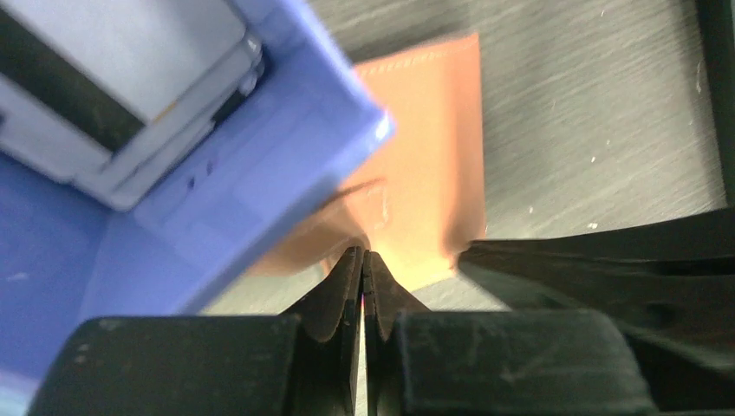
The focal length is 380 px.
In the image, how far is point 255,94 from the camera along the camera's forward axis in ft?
0.345

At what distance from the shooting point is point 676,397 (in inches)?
4.23

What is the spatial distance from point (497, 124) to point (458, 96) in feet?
0.146

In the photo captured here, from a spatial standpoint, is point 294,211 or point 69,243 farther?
point 69,243

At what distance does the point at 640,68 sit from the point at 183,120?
211mm

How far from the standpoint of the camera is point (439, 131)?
13.3 centimetres

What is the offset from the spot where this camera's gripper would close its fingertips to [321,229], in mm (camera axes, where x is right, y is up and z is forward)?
(-13, 11, -18)

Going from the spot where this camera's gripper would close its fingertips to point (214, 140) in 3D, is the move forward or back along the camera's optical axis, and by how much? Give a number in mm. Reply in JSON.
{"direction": "back", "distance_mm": 45}

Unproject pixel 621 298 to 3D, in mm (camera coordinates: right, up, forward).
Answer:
(71, -25, 104)

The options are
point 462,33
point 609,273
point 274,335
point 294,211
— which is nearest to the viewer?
point 274,335

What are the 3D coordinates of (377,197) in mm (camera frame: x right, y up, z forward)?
(4, 4, 135)

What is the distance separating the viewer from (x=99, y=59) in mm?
85

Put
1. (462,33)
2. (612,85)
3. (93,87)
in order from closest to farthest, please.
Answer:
(93,87)
(462,33)
(612,85)

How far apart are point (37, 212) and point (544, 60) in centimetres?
18.3

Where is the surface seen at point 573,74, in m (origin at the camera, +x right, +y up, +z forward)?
(0.094, 0.061, 0.170)

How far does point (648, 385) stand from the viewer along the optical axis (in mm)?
119

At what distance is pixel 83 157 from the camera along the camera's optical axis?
3.63 inches

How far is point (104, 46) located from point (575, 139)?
0.197 metres

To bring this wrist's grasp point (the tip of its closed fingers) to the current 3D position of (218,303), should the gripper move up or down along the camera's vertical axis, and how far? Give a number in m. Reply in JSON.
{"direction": "down", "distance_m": 0.020}

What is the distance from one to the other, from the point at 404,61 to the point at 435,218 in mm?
64

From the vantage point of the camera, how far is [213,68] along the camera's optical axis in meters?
0.097

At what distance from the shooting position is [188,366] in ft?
0.102

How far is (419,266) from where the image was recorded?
6.33 inches

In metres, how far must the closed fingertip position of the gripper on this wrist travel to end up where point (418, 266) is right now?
0.028

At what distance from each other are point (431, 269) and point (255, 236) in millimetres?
113

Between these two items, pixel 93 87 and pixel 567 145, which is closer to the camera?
pixel 93 87

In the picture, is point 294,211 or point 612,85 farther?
point 612,85
